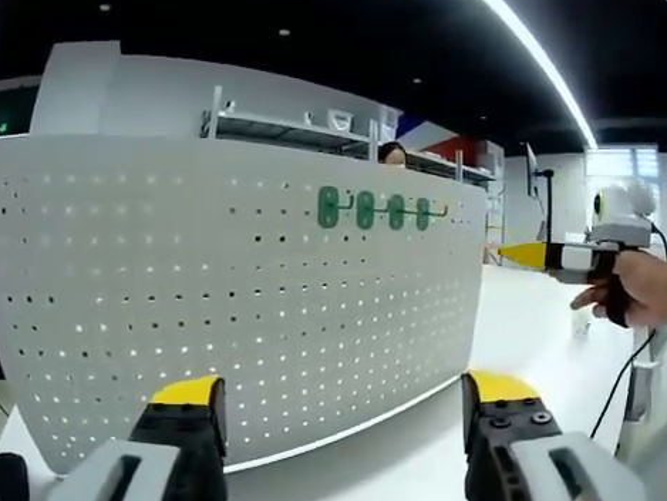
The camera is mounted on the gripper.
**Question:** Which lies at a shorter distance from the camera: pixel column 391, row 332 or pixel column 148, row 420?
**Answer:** pixel column 148, row 420

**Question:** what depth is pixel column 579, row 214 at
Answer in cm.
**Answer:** 409 cm

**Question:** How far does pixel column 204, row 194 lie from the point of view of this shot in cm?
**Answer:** 25 cm

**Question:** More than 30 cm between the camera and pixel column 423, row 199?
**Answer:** yep

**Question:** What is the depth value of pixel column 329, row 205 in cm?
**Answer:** 32 cm

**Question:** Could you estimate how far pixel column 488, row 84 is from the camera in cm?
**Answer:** 287 cm

